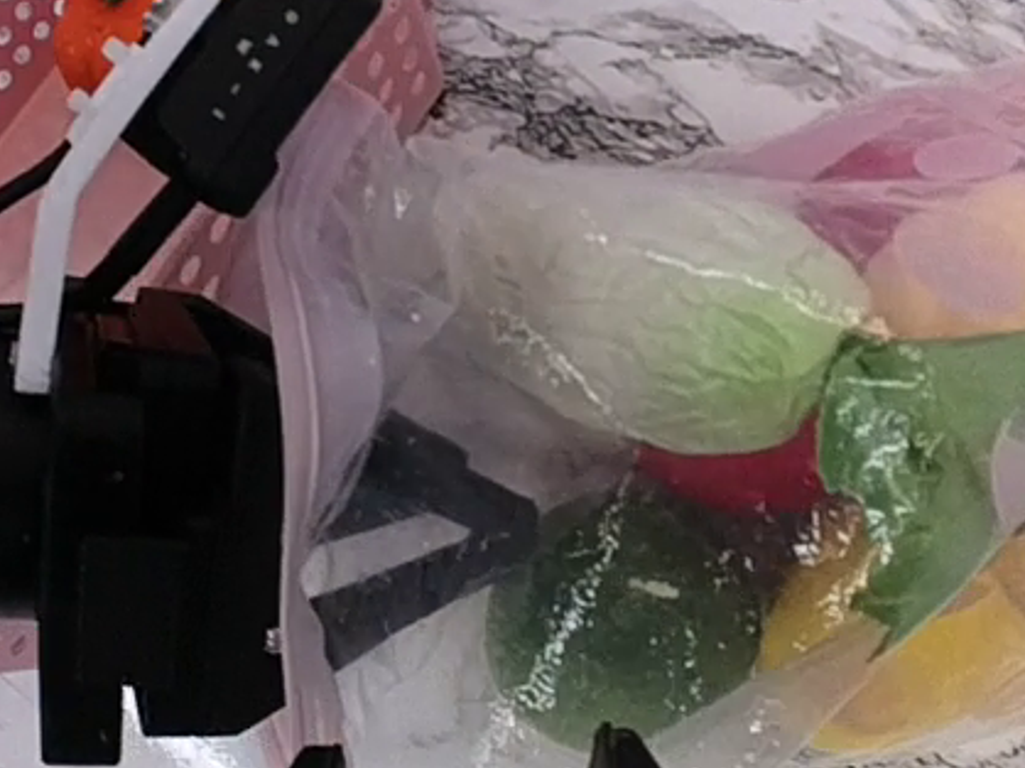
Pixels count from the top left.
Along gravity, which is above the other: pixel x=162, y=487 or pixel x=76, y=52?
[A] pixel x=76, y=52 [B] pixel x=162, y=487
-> [B] pixel x=162, y=487
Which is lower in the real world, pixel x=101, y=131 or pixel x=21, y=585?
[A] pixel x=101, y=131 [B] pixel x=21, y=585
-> [B] pixel x=21, y=585
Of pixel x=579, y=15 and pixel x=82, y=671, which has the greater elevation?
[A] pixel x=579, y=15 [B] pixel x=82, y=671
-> [B] pixel x=82, y=671
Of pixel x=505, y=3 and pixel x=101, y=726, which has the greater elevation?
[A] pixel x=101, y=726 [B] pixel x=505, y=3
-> [A] pixel x=101, y=726
